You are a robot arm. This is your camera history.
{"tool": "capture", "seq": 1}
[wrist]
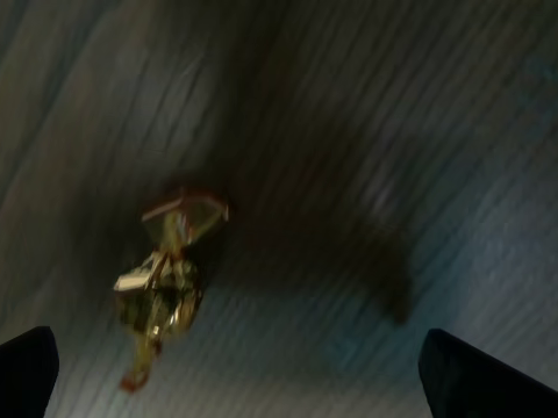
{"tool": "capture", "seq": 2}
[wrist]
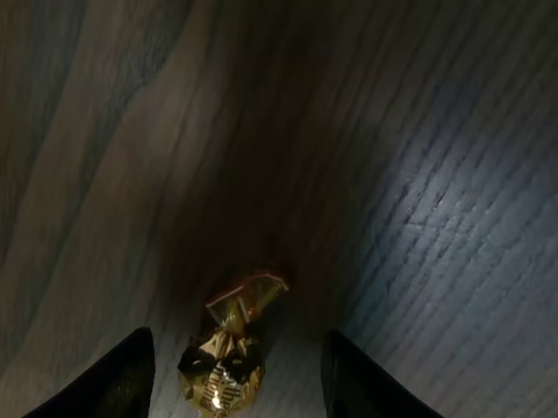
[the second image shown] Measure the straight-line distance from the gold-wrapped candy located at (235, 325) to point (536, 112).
Going straight from the gold-wrapped candy located at (235, 325) to point (536, 112) covers 8.3 cm.
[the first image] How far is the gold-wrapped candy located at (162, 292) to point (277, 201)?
A straight line from the gold-wrapped candy located at (162, 292) to point (277, 201) would be 3.8 cm long.
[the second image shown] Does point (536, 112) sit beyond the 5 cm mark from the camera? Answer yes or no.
yes
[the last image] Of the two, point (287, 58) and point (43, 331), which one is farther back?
Ranking point (287, 58) and point (43, 331) by depth, the farther comes out as point (43, 331).
